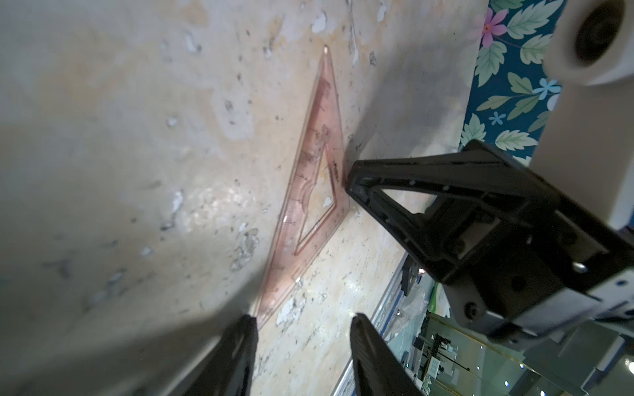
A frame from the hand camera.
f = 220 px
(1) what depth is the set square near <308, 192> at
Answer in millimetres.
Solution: 97mm.
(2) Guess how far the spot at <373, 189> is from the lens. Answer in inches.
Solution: 4.6in.
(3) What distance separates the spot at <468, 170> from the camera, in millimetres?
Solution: 101mm.
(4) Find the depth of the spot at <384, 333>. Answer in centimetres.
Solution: 8.3cm.
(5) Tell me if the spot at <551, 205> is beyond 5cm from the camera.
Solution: Yep.
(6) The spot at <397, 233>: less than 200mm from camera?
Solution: Yep.
